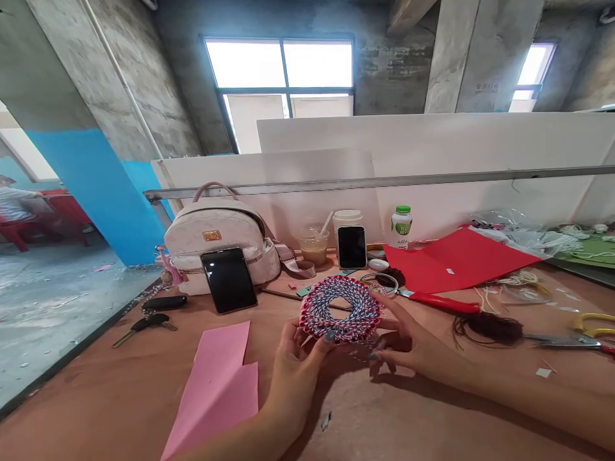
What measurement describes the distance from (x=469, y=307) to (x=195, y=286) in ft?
1.771

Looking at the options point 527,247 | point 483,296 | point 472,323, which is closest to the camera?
point 472,323

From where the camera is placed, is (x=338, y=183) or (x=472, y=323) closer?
(x=472, y=323)

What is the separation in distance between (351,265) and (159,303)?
1.810ft

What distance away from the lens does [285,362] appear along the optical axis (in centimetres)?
25.5

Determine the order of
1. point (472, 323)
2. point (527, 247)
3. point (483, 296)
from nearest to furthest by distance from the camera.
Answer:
1. point (472, 323)
2. point (483, 296)
3. point (527, 247)

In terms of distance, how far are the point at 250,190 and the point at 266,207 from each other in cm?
9.9

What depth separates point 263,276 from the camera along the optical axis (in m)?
0.495

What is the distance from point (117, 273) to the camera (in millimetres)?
2629

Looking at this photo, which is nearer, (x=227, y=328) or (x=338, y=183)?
(x=227, y=328)

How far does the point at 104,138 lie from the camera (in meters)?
1.577

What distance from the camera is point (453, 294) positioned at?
42.0cm

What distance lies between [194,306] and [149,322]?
76 millimetres

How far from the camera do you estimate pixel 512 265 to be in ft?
1.474

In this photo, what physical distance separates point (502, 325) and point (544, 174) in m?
0.668

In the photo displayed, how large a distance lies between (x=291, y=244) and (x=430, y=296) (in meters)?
0.441

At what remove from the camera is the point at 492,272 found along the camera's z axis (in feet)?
1.479

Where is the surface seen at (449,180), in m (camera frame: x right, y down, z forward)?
(0.439, -0.206, 0.580)

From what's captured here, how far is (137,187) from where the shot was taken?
1.963m

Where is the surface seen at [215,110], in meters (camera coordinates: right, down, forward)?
(-1.266, -2.229, 2.967)

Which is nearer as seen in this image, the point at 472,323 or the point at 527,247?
the point at 472,323

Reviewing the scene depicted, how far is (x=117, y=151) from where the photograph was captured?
1.701 meters

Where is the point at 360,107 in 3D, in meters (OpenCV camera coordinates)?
(0.852, -2.626, 3.155)
